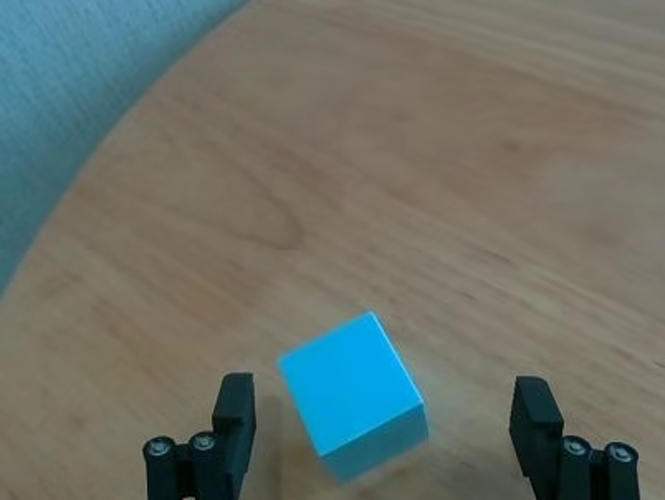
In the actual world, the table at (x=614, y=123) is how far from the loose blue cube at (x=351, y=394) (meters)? Approximately 0.146 meters
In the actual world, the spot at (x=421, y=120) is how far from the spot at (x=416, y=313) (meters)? Approximately 0.084 meters
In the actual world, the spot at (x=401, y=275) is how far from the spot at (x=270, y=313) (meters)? Approximately 0.046 meters
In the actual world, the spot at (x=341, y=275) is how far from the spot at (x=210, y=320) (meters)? Approximately 0.047 meters
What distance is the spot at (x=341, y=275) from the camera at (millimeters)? Approximately 223 millimeters
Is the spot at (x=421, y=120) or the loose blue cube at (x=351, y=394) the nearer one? The loose blue cube at (x=351, y=394)
